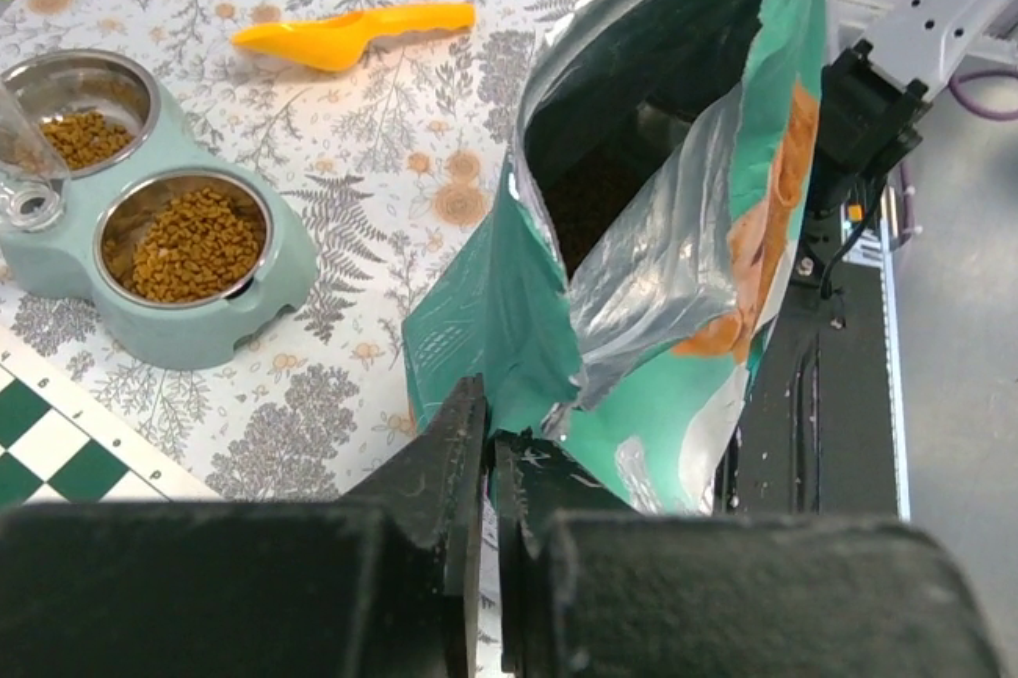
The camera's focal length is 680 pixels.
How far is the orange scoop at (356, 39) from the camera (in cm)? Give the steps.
Actual span ≈ 20.6 cm
Endpoints: (262, 53), (474, 23)
Apparent span = sqrt((474 - 262)^2 + (53 - 23)^2) = 214 px
Distance = focal length * actual span / apparent span = 680 * 20.6 / 214 = 65.5 cm
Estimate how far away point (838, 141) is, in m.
0.49
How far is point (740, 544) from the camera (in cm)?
3.3
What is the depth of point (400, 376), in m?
0.50
